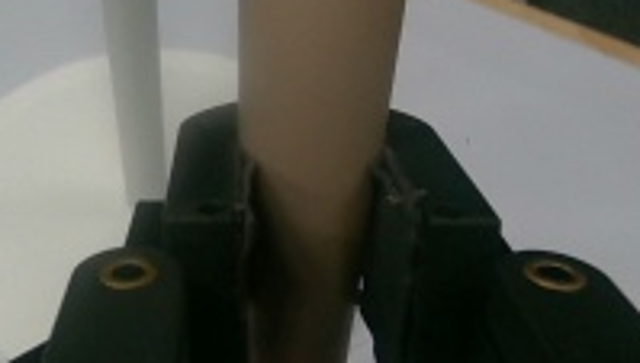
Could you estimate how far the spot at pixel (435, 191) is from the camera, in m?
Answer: Approximately 0.083 meters.
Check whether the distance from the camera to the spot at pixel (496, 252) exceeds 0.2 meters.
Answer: no
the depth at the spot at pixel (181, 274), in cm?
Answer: About 7.2 centimeters from the camera.
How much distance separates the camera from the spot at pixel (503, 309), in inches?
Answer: It's 2.9 inches away.
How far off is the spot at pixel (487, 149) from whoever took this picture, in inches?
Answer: Its depth is about 14.9 inches.
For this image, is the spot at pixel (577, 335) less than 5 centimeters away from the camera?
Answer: no
